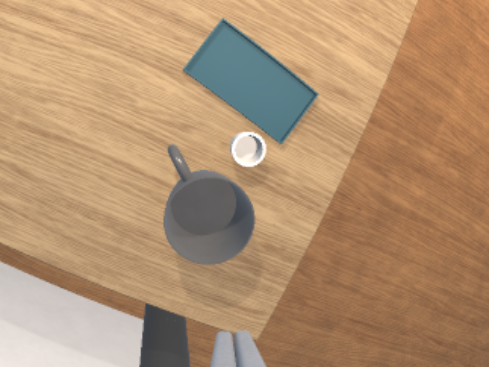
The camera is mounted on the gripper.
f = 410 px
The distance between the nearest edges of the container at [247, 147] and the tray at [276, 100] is 10 millimeters.
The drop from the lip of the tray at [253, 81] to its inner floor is 8 millimeters.
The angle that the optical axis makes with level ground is 75 deg.
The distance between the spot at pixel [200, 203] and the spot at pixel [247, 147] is 80 millimeters.
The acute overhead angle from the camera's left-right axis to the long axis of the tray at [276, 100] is 38 deg.
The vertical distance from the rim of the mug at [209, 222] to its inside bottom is 70 millimeters.
